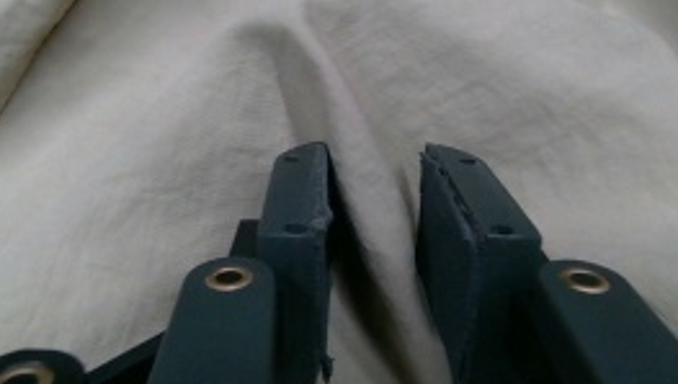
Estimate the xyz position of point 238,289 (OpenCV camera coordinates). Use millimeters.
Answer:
(-12, 12, 68)

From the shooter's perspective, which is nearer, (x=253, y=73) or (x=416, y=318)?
(x=416, y=318)

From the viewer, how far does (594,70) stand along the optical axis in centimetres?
12.6

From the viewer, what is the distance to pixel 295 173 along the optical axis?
9.4cm

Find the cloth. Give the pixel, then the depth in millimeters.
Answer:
(452,21), 127 millimeters

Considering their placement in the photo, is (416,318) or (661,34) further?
(661,34)

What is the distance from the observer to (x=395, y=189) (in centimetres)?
10.9

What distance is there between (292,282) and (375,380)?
0.105ft

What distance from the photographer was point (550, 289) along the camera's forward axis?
0.225 feet

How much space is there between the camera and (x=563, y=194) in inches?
4.46

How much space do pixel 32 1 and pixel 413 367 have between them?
14.5cm

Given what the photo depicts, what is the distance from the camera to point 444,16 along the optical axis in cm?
12.8

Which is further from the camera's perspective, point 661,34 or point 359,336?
point 661,34

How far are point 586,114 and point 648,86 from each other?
0.81 inches

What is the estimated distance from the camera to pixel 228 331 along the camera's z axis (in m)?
0.061

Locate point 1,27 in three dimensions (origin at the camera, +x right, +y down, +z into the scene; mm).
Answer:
(-91, -45, 147)

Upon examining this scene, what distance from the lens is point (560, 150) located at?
0.115m

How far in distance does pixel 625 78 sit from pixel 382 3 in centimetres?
5.7
